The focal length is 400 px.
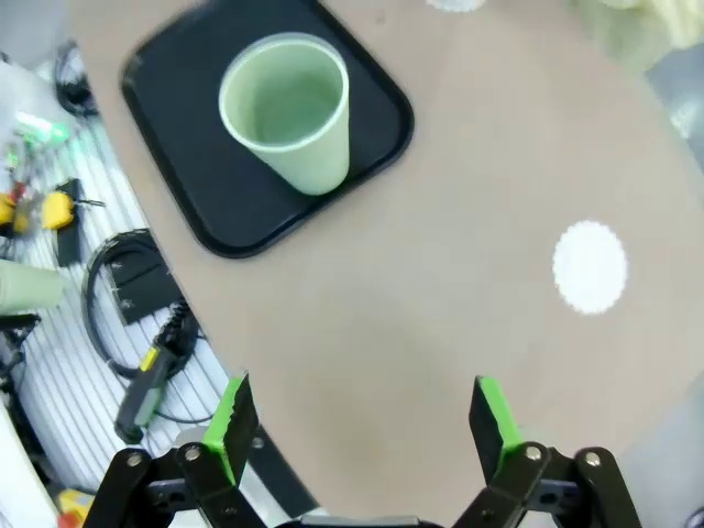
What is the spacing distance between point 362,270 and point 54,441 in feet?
2.225

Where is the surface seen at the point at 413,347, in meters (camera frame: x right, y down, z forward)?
(0.057, 0.071, 0.385)

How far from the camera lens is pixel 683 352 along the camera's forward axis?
366 millimetres

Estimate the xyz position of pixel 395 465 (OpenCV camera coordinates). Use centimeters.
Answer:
(4.2, 19.8, 38.0)

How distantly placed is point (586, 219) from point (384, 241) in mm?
225

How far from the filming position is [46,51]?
0.586m

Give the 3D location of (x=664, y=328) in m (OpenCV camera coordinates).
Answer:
(0.370, 0.064, 0.369)

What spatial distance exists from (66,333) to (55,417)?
0.169 m

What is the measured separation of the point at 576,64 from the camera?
1.271ft

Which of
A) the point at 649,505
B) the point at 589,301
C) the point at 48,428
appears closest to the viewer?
the point at 589,301

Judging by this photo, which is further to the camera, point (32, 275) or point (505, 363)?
point (32, 275)

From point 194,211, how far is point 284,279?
0.125 m

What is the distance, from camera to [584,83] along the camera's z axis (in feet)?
1.266

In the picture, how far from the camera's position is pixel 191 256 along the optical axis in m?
0.402

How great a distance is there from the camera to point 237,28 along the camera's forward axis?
0.414m

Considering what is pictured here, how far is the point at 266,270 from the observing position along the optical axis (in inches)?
15.62

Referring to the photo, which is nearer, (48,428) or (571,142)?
(571,142)

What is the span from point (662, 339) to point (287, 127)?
1.578ft

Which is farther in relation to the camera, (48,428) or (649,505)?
(48,428)

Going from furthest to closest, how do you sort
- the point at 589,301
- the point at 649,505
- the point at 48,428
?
1. the point at 48,428
2. the point at 649,505
3. the point at 589,301

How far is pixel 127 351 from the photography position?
551mm

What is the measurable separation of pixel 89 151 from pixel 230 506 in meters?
0.718

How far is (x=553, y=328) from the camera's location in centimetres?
37.8
